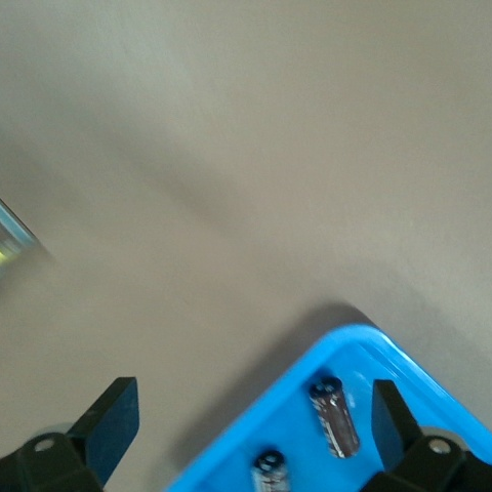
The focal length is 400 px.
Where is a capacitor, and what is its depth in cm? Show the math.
Pixel: (334, 416)
Edges: (322, 379), (346, 457)
Span in the image = √((346 − 322)² + (457 − 379)²) = 82 px
Real span ≈ 6.7 cm
Depth = focal length × real span ÷ span in the image = 400 × 6.7 ÷ 82 = 32.7 cm
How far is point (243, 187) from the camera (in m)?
0.311
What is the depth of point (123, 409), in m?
0.137
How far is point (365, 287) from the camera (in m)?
0.332
